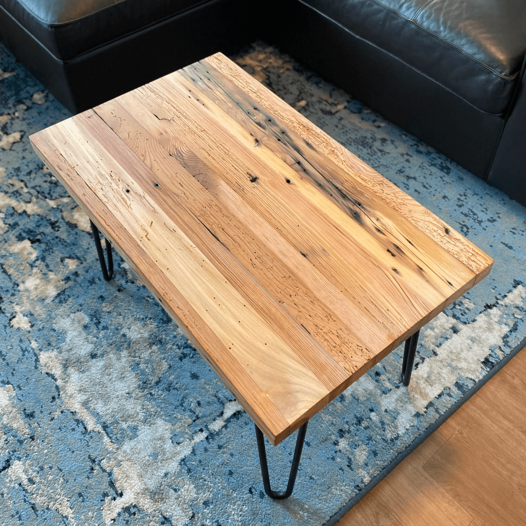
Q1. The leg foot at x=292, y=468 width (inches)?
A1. 3.7 in

